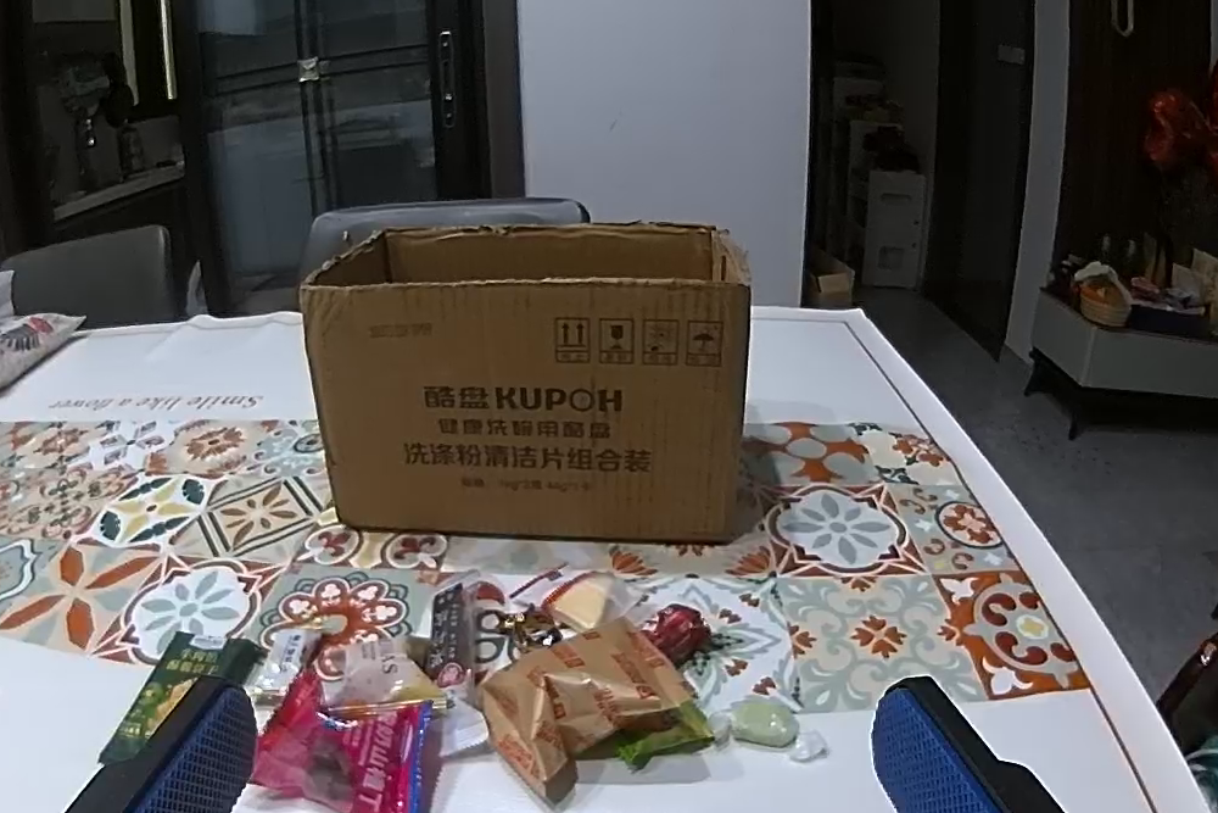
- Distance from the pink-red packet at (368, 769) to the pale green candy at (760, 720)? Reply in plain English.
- About 0.158 m, straight-line.
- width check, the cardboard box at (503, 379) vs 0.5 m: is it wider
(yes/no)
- No
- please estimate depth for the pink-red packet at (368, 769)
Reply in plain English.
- About 0.259 m from the camera.
